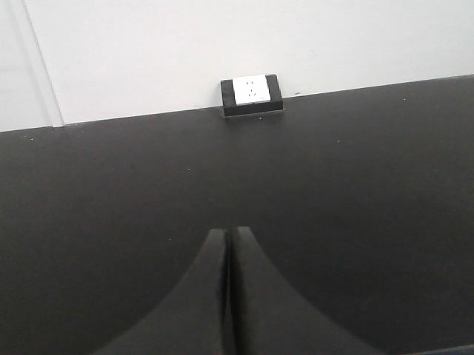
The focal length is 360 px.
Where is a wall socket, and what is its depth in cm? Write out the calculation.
Position in the image: (250, 89)
Edge pixels: (234, 91), (268, 87)
Size in the image = √((268 - 234)² + (91 - 87)²) = 34 px
Actual size ≈ 8.6 cm
Depth = focal length · actual size / size in the image = 360 · 8.6 / 34 = 91.1 cm
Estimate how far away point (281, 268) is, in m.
0.420
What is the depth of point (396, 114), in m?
0.791
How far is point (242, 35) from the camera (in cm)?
89.2
